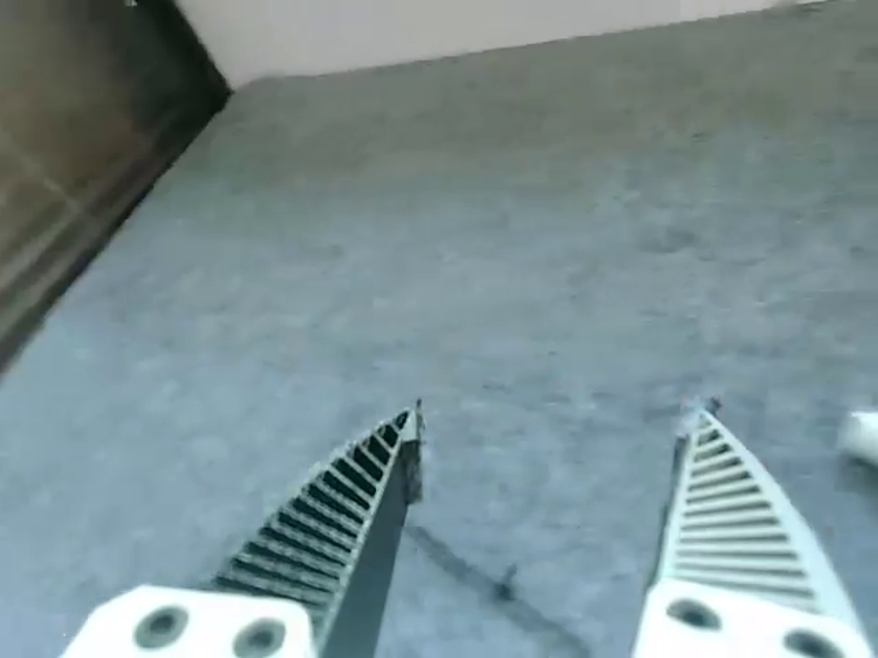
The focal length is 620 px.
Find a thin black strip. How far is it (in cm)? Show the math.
Location: (467, 568)
Endpoints: (489, 601), (515, 566)
Apparent size = √((515 − 489)² + (601 − 566)²) = 44 px
Physical size ≈ 1.5 cm
Distance from the camera = focal length × physical size ÷ apparent size = 620 × 1.5 ÷ 44 = 21.1 cm
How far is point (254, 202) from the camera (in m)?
0.44
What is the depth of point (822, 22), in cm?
35.2
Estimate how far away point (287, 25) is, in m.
0.51
